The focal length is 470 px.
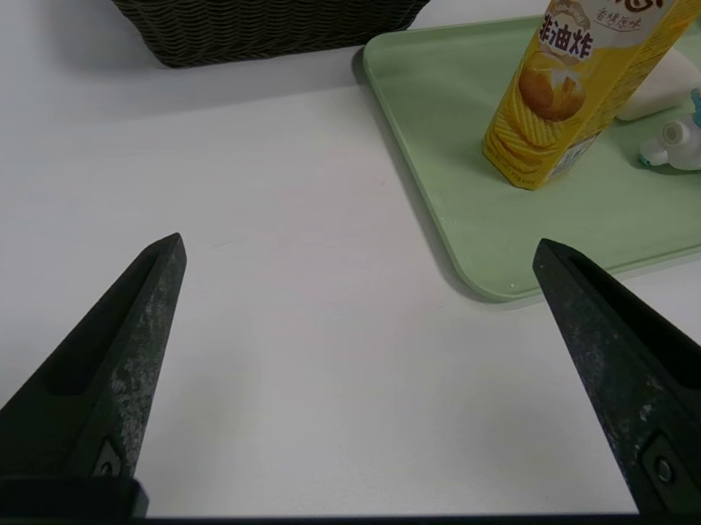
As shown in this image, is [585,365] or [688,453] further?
[585,365]

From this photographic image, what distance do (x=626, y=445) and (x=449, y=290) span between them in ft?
0.773

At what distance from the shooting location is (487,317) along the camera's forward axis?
32.0 cm

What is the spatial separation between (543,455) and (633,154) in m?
0.270

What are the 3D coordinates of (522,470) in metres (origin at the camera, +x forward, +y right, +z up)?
(0.276, 0.099, -0.121)

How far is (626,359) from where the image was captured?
0.090m

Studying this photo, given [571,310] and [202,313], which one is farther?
[202,313]

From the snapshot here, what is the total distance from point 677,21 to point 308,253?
0.245 metres

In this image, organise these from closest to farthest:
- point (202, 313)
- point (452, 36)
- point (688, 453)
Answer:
point (688, 453) → point (202, 313) → point (452, 36)

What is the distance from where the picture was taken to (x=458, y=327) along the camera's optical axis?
0.314 metres

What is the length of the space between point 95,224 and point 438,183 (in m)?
0.251

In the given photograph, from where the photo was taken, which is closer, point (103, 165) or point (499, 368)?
point (499, 368)

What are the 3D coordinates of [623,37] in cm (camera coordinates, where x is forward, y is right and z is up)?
(25.7, 14.5, 12.0)

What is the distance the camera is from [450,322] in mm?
315

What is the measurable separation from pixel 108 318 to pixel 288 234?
24.4 cm

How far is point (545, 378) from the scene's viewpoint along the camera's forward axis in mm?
304

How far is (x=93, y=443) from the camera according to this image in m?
0.069

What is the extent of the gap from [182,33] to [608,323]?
36.8 centimetres

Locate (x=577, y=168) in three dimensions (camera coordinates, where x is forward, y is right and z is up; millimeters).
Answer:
(392, 184, 77)

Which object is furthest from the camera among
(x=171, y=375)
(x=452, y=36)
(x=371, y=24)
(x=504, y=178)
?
(x=452, y=36)

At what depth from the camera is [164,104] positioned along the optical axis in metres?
0.373

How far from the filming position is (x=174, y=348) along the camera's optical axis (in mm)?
283

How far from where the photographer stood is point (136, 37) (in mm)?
407
